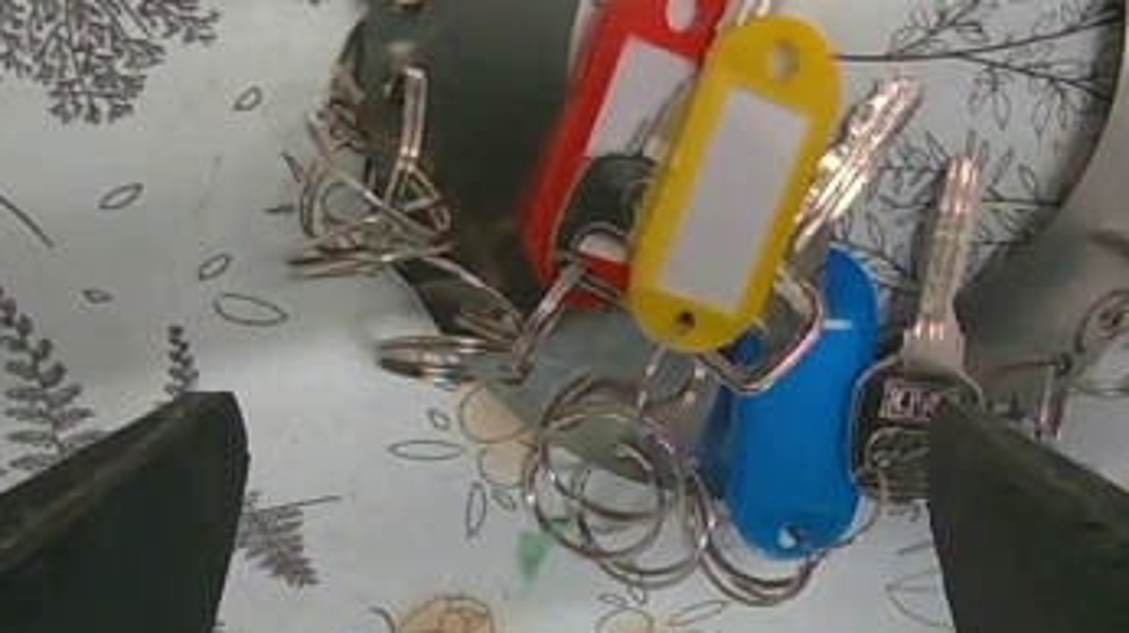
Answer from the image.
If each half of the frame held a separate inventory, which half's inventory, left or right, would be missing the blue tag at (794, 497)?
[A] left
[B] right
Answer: [A] left
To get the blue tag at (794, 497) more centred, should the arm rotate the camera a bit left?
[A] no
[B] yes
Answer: [A] no
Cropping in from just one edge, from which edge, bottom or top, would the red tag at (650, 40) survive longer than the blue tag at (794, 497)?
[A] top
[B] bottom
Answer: [B] bottom
